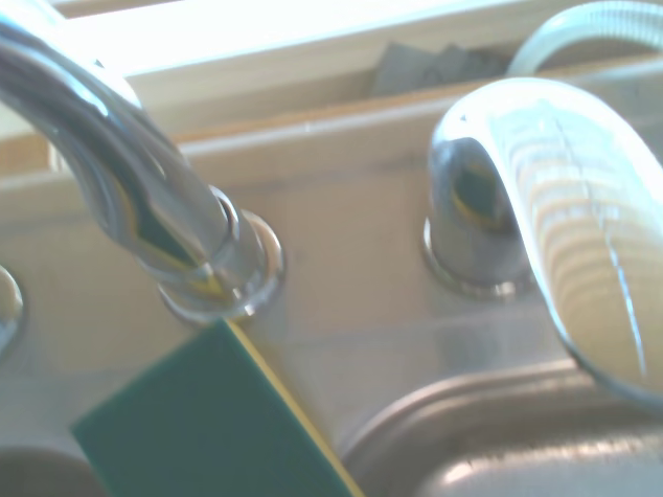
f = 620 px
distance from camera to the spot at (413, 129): 0.249 metres
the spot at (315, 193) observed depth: 0.246 metres
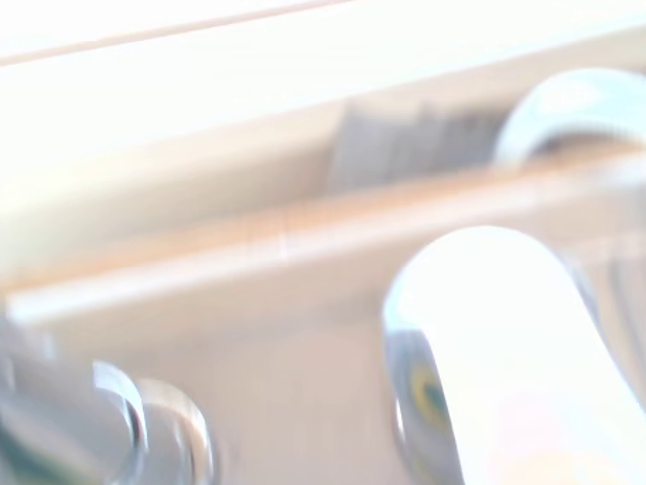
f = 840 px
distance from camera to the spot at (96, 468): 0.194 metres
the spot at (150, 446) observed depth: 0.217 metres
